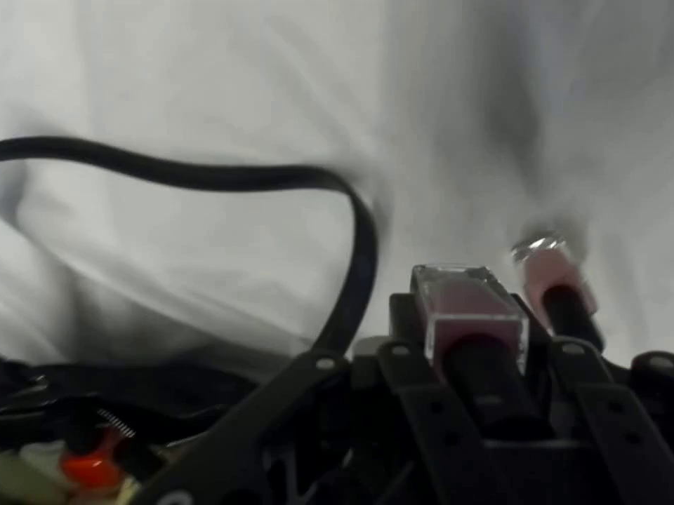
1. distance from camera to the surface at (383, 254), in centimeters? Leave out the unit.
28.0
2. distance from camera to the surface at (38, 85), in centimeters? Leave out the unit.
27.5
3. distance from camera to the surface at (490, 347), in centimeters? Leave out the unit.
13.3
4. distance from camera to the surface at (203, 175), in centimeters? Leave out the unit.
27.8
